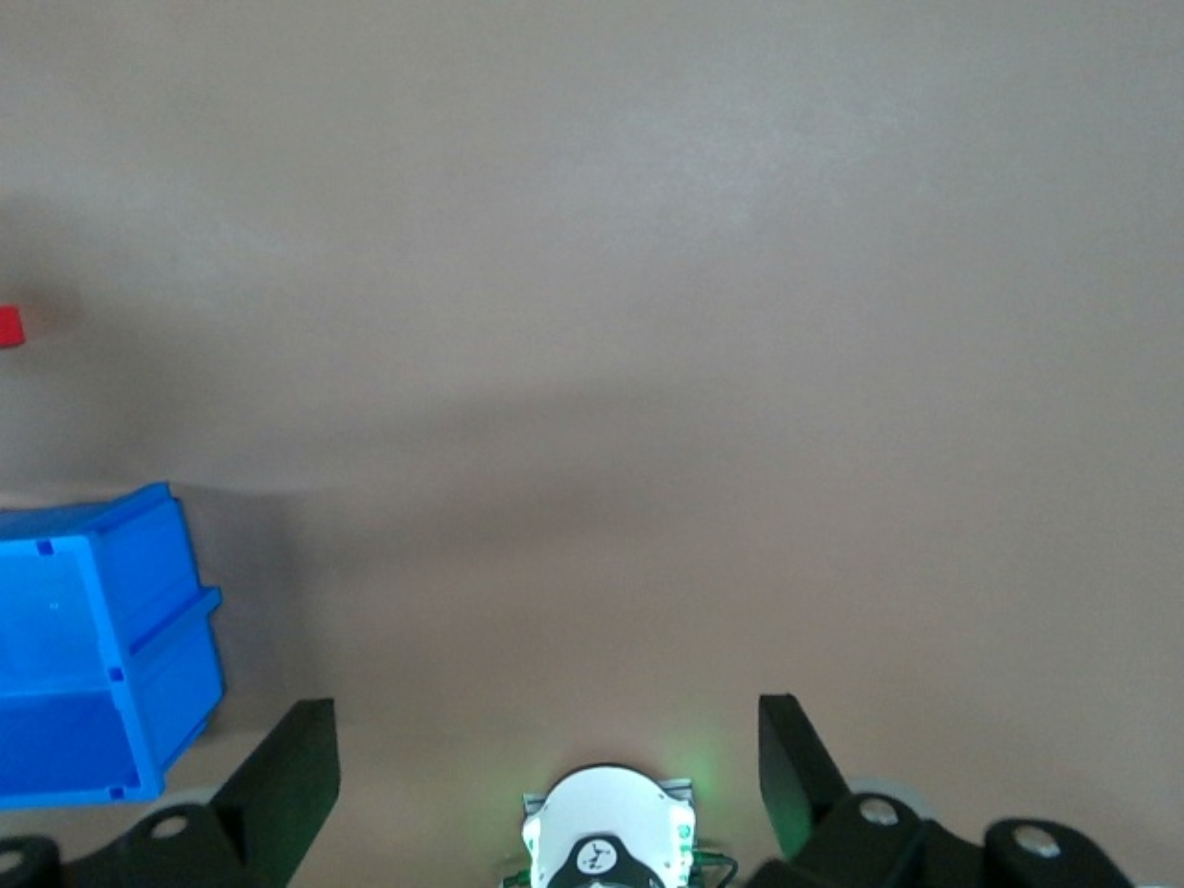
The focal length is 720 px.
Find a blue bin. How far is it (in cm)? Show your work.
Position in the image: (108, 657)
Opposite edges: (110, 504), (110, 801)
Span in pixels = 801 − 504 = 297 px
Physical span ≈ 26.6 cm
Depth = focal length × physical span ÷ span in pixels = 720 × 26.6 ÷ 297 = 64.5 cm
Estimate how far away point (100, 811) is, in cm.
81.8
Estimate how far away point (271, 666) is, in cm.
76.3
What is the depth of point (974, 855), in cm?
10.0
